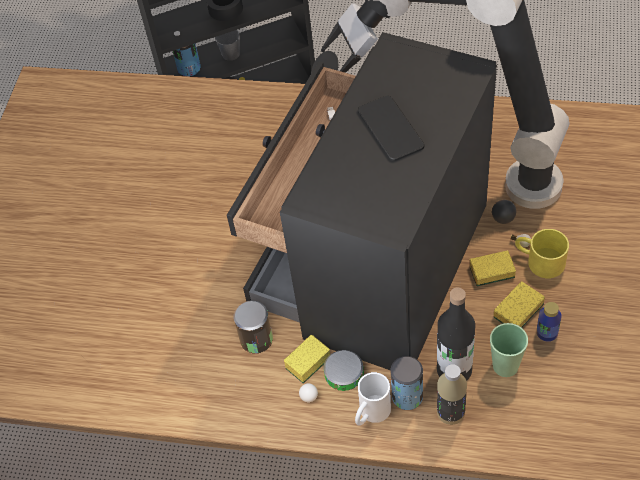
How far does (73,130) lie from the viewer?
112.18 inches

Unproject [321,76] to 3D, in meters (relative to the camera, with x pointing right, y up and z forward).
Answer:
(0.003, 0.358, 2.412)

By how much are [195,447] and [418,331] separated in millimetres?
1119

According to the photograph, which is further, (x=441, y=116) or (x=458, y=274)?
(x=458, y=274)

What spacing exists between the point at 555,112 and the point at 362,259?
2.209 ft

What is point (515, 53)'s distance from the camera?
225.3 cm

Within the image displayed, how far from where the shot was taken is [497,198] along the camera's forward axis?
8.586ft

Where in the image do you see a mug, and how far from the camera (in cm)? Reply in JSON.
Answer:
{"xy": [546, 252], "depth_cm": 251.3}

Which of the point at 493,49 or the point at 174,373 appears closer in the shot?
the point at 174,373

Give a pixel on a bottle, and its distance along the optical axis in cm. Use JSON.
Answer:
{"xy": [549, 322], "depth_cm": 232.6}

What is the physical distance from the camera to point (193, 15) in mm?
3628

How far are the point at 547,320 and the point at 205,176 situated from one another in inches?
36.34

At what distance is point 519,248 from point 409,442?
53.0 centimetres

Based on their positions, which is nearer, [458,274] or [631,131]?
[458,274]

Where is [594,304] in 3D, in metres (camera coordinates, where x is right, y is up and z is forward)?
(0.606, -0.142, 2.429)

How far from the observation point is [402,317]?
2.168m

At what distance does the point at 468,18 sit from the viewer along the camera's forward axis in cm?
409.4

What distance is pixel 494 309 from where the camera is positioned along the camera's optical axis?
7.899 feet

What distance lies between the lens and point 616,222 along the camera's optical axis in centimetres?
255.0
